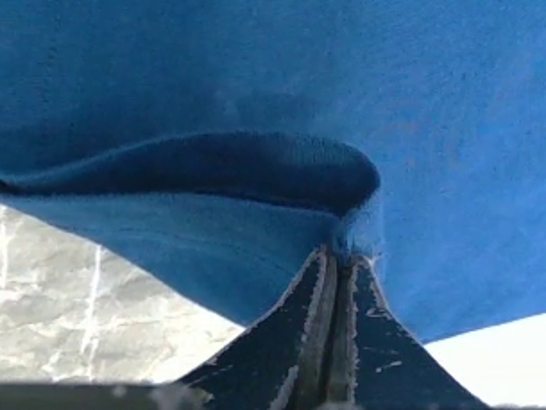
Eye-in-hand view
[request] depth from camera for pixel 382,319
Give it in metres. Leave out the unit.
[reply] 0.103
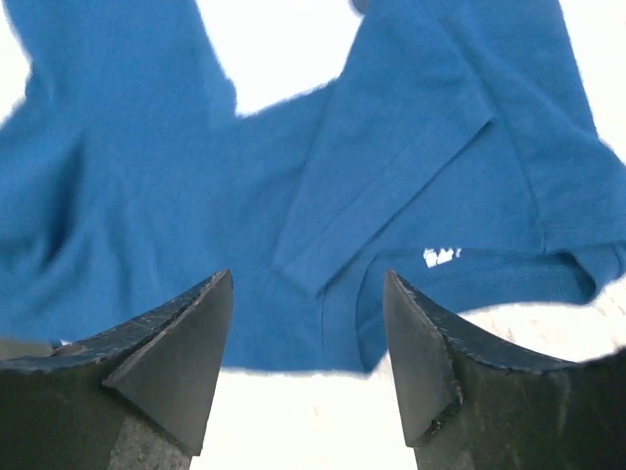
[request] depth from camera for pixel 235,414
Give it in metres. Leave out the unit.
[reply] 0.275
